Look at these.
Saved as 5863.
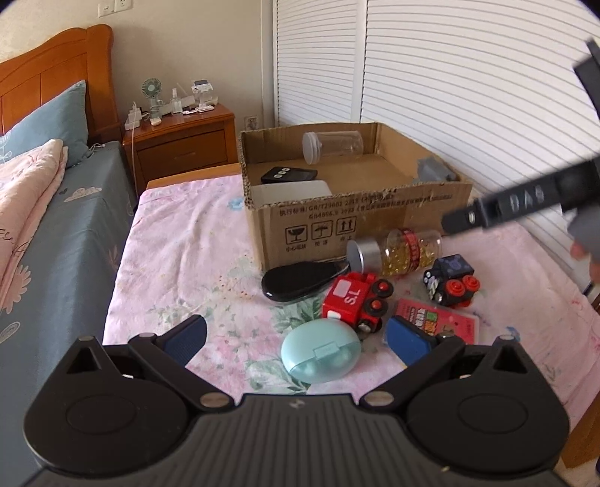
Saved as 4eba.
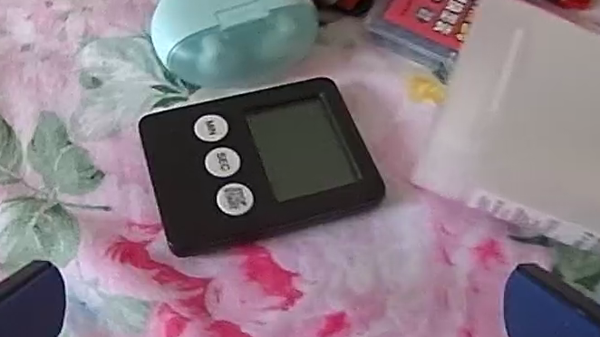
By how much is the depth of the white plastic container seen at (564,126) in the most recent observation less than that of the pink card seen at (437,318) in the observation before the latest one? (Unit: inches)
1.4
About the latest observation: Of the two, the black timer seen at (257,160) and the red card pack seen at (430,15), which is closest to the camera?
black timer
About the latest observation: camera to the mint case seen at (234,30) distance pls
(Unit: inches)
9.0
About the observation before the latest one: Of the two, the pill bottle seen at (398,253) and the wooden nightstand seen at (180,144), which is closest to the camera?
pill bottle
